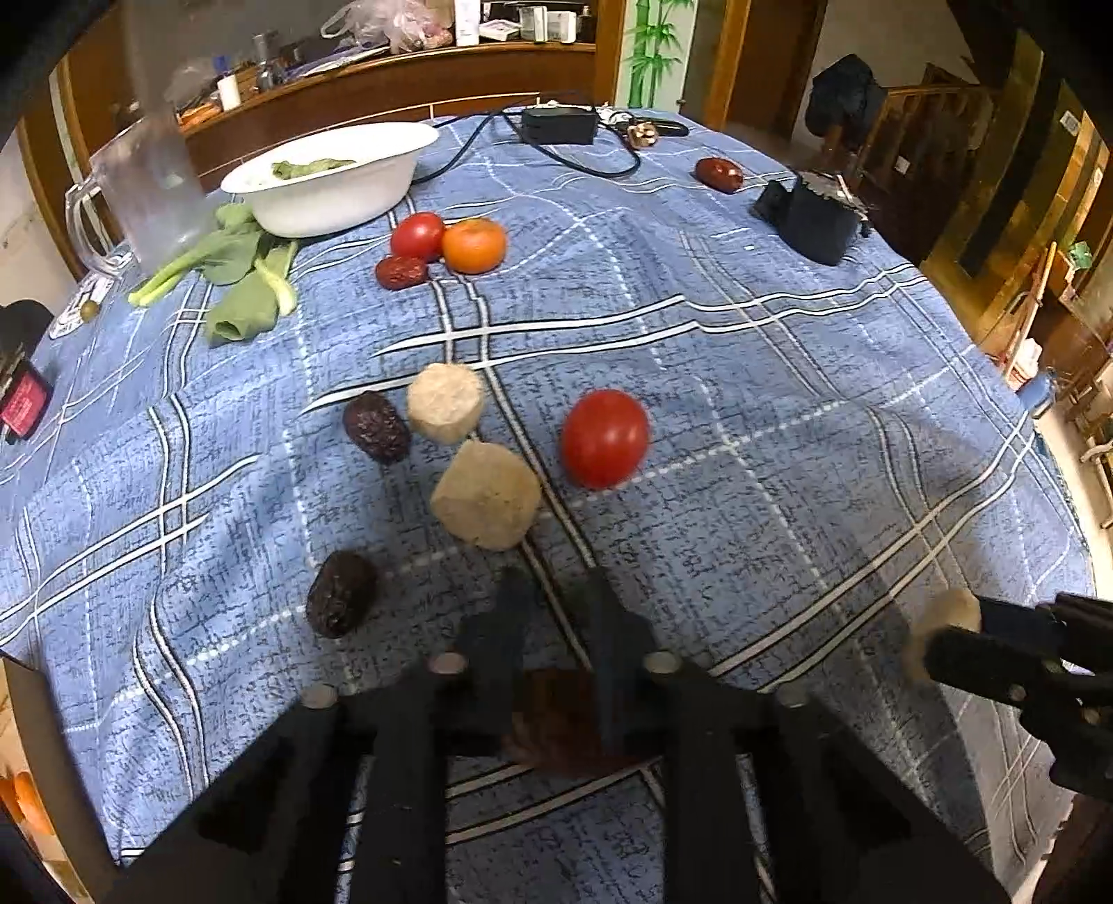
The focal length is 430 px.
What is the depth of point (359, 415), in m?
0.134
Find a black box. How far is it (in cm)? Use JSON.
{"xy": [814, 216], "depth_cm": 21.8}
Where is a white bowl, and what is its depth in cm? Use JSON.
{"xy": [334, 185], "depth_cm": 17.9}
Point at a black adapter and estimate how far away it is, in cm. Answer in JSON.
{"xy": [561, 126], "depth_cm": 30.7}
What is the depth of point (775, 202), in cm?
24.6
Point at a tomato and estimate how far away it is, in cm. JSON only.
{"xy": [604, 439], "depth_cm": 13.0}
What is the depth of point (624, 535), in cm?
13.8
